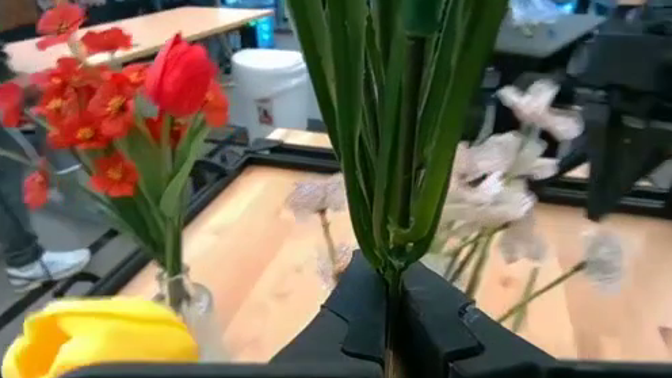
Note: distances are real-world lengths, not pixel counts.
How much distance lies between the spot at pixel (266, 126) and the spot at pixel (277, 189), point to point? 191.4 centimetres.
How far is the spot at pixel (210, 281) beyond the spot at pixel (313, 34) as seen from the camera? 49.6 centimetres.
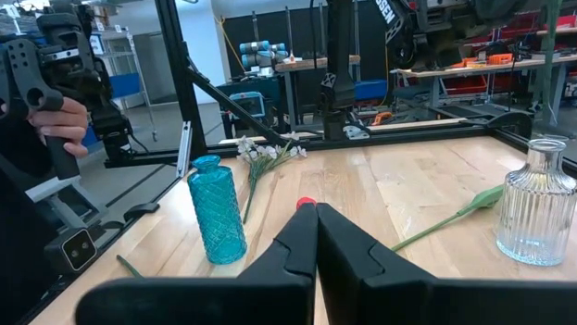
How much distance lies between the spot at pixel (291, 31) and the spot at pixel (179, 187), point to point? 420.1 centimetres.
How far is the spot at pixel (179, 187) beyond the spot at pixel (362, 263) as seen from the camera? 56.8 centimetres.
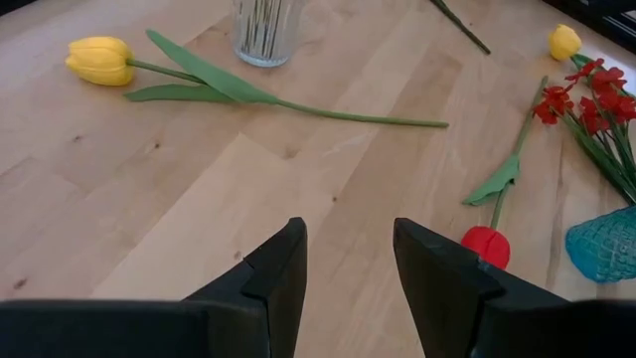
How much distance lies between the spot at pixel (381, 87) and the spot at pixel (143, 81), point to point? 21.9 centimetres.
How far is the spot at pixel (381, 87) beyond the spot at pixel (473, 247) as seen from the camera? 9.2 centimetres.
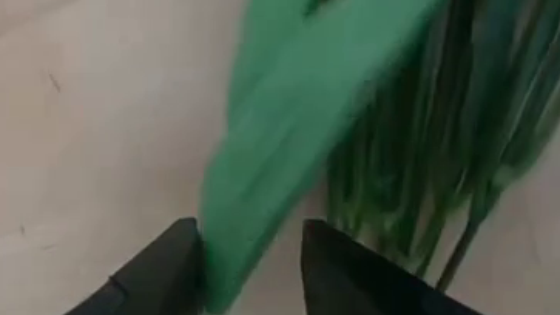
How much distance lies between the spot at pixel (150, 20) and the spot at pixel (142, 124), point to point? 2.4 centimetres.
